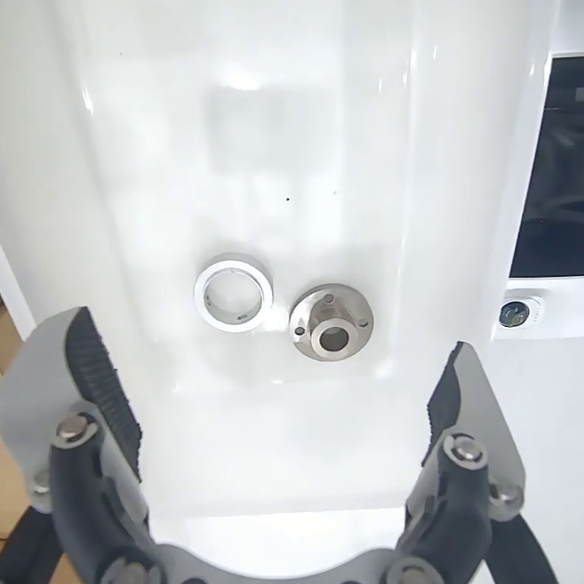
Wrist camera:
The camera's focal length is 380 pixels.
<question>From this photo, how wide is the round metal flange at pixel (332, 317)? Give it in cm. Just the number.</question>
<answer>5.4</answer>
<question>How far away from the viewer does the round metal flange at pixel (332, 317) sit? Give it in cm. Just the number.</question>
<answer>23.3</answer>
